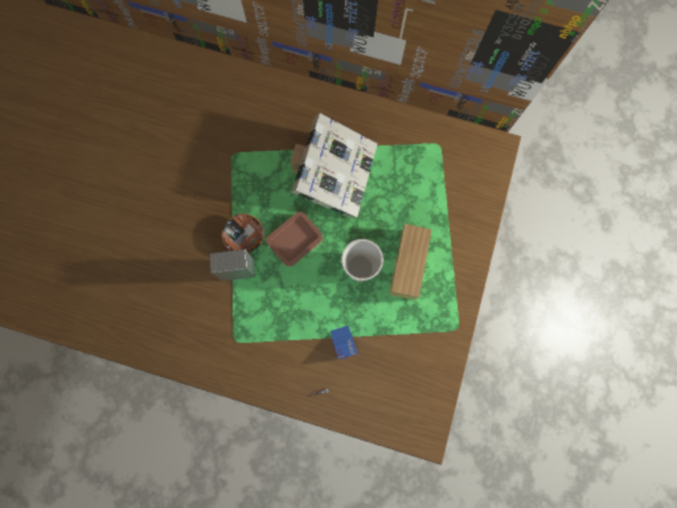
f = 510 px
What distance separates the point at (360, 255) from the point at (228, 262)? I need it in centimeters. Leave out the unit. 28.4
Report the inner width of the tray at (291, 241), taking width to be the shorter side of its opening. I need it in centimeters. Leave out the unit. 6.4
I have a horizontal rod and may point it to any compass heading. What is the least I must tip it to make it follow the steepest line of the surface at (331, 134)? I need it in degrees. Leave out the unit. 30
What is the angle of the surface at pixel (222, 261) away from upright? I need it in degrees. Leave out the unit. 90
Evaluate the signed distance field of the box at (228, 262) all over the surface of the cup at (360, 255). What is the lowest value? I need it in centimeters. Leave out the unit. 18.5
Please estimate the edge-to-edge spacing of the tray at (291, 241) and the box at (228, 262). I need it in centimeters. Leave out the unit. 4.3
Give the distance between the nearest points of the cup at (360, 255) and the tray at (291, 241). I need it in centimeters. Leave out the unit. 7.0
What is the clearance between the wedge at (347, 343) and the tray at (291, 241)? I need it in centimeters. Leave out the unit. 16.0
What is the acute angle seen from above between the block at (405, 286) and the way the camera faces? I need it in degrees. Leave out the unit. 10
